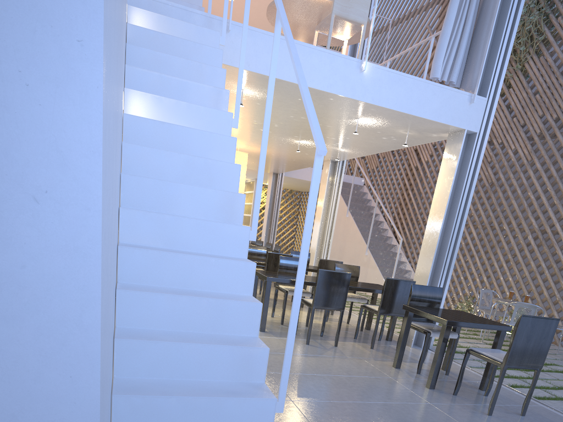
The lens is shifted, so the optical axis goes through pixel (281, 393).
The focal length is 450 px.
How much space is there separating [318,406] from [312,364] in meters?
0.55

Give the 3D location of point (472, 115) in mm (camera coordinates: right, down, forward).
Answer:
(1024, -1493, 2431)

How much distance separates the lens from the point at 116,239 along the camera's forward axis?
111 centimetres

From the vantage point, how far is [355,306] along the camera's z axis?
4228 millimetres

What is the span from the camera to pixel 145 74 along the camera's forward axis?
158cm

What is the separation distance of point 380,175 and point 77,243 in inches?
254

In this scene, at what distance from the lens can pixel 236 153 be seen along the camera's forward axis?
13.1 ft

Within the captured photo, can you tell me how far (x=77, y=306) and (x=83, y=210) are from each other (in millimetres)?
93

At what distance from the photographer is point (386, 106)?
2.28m

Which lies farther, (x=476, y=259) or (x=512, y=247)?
(x=476, y=259)

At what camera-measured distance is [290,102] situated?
2.46 m

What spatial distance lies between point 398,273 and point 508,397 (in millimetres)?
3538

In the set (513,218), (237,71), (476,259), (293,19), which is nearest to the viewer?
(237,71)

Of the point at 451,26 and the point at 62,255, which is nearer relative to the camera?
the point at 62,255

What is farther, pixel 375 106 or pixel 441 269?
pixel 441 269

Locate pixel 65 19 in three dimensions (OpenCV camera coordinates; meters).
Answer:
(-0.18, -0.31, 0.38)

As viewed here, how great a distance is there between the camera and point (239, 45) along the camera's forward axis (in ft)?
6.57

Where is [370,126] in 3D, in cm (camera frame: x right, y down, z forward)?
(53, -159, 271)

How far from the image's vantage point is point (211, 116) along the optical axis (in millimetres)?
1586

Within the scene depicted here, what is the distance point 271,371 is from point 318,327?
1.17 meters

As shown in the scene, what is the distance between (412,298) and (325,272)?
0.47m

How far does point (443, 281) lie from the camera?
2.76 metres

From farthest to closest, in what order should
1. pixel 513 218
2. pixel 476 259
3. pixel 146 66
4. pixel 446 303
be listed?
pixel 446 303 → pixel 476 259 → pixel 513 218 → pixel 146 66
